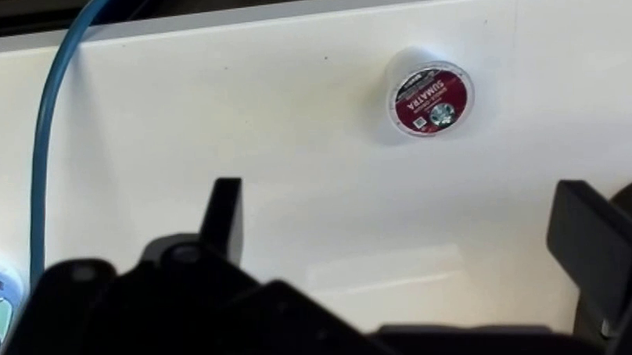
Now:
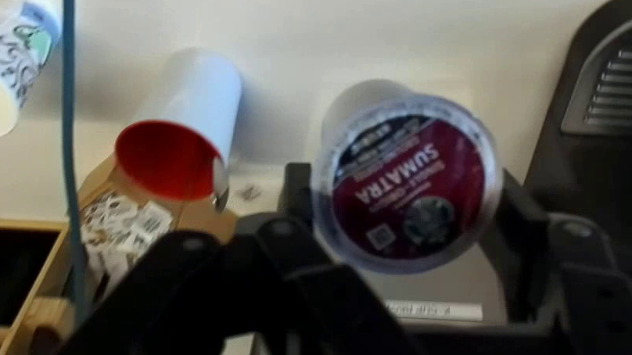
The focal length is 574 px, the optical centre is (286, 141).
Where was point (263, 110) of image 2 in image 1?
hidden
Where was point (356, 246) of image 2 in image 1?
moved
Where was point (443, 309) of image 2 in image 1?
out of view
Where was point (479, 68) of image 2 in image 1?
[495, 274]
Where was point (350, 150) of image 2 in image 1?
moved
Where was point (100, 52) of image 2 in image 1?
hidden
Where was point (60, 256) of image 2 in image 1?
out of view
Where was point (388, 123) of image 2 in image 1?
moved
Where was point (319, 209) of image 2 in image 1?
moved
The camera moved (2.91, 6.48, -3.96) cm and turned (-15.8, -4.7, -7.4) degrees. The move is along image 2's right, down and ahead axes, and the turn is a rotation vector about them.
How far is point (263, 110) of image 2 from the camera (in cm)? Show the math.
Same point in image 1: hidden, so can't triangulate
Depth by eye ≈ 55.3 cm
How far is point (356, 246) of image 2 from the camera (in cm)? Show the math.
Same point in image 1: it moved, so can't triangulate
Depth by eye ≈ 16.2 cm
